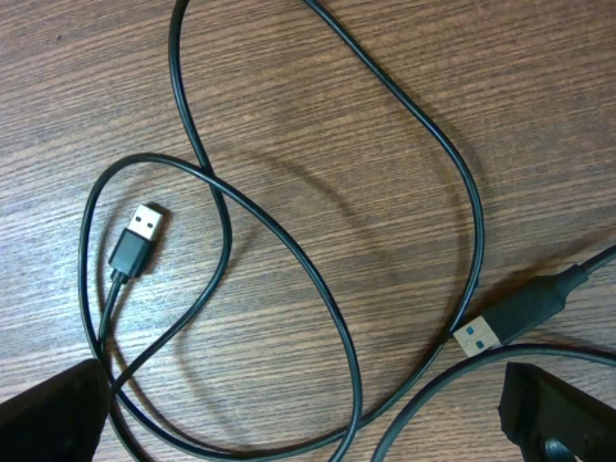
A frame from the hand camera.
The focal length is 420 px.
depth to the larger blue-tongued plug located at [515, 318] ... 0.150m
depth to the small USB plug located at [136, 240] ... 0.179m
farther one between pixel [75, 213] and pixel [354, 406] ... Pixel [75, 213]
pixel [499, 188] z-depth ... 0.159m
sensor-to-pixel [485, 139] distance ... 0.160m
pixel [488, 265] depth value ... 0.160m
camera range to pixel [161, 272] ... 0.182m
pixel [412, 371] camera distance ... 0.166m
